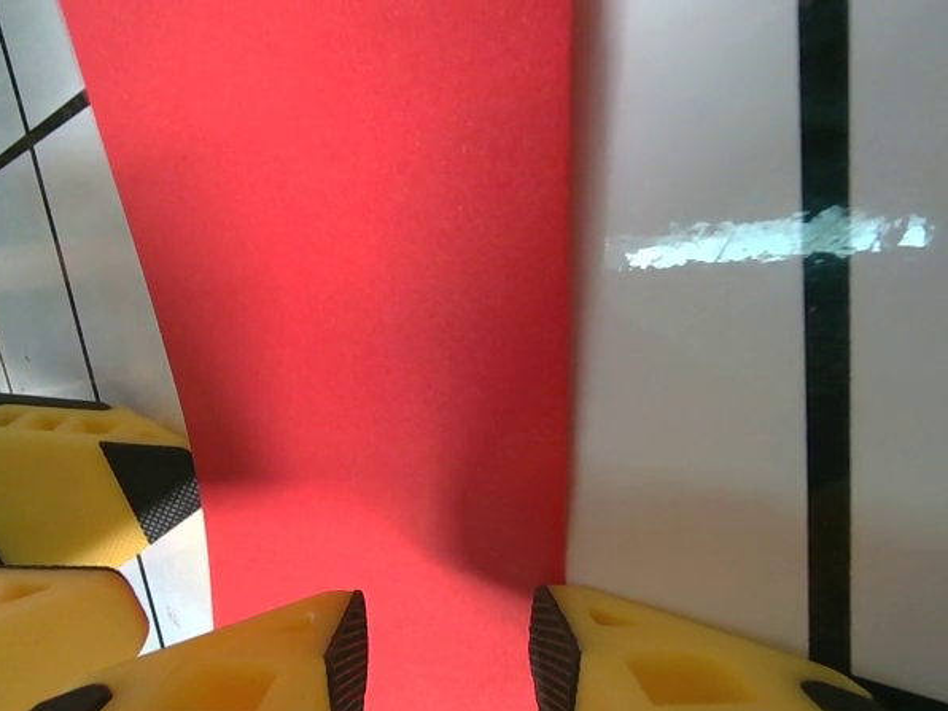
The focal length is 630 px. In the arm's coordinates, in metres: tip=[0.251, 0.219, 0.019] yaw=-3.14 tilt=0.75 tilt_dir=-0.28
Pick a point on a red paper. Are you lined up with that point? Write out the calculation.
Red paper: at (345, 239)
Where the gripper would land if it went straight down: (487, 594)
Error right in the picture: about -0.025 m
Error up in the picture: about 0.055 m
Picture right, in the arm's axes = (cos(yaw), sin(yaw)) = (cos(-3.14), sin(-3.14)) = (-1.000, -0.002)
Picture up, in the arm's axes = (-sin(yaw), cos(yaw)) = (0.002, -1.000)
Move = error right * picture right + error up * picture up = -0.025 * (-1.000, -0.002) + 0.055 * (0.002, -1.000) = (0.025, -0.055) m
Target = tip + move = (0.251, 0.219) + (0.025, -0.055) = (0.276, 0.164) m
Length of the move = sqrt(0.025^2 + (-0.055)^2) = 0.060 m
Lined up (within 0.02 m)? 0.060 >= 0.02, so no
